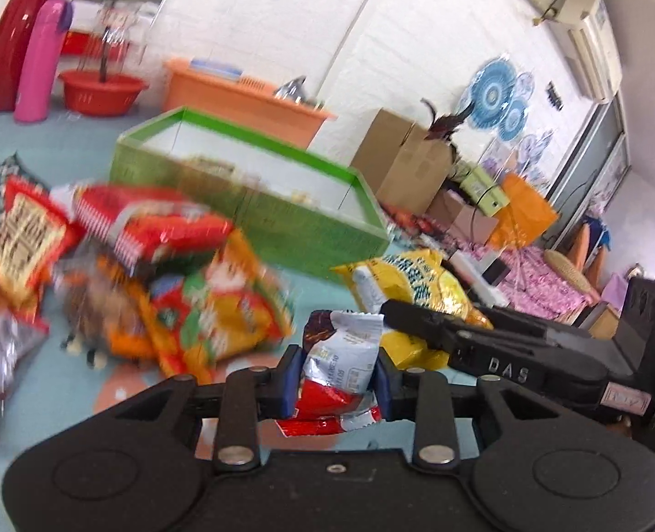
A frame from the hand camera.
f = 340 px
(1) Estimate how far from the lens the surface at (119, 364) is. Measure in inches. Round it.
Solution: Around 7 inches
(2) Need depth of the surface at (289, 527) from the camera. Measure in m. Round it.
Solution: Around 0.04 metres
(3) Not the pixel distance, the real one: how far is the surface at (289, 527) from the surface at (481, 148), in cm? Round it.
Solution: Around 146 centimetres
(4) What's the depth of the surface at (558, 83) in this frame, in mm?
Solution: Around 1197 millimetres
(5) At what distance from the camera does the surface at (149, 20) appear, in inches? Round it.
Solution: Around 18 inches
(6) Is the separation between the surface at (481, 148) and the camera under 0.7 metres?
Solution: No
